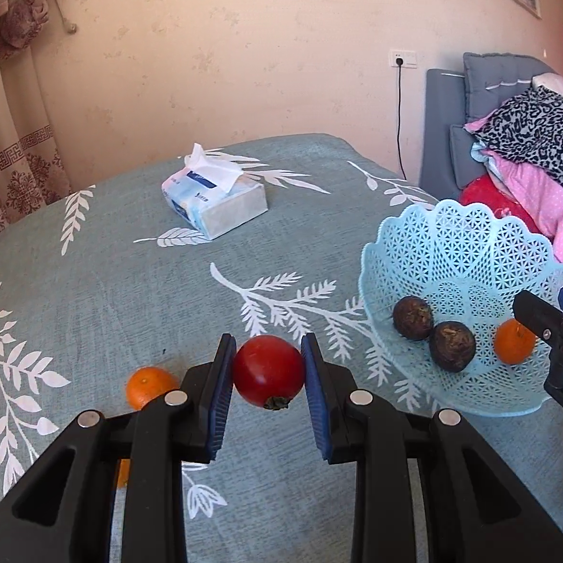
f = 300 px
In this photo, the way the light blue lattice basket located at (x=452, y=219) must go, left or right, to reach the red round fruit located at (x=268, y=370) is left.
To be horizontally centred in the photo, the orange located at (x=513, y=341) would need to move left.
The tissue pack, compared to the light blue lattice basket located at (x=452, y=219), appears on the left side in the image.
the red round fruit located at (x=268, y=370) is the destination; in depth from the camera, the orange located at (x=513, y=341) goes closer
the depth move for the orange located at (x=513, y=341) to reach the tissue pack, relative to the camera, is farther
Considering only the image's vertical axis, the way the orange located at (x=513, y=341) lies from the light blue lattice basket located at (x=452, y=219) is down.
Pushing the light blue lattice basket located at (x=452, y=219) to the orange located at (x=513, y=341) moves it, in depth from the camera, closer
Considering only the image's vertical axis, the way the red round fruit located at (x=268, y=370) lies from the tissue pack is down.
